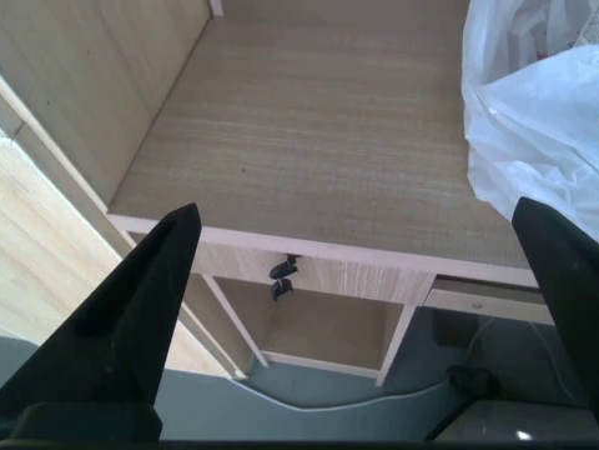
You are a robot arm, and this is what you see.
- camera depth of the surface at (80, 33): 33.2 centimeters
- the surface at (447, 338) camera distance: 99.3 centimeters
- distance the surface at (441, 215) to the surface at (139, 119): 31.7 centimeters
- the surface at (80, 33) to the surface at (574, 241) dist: 37.4 centimeters
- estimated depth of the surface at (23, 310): 66.7 centimeters
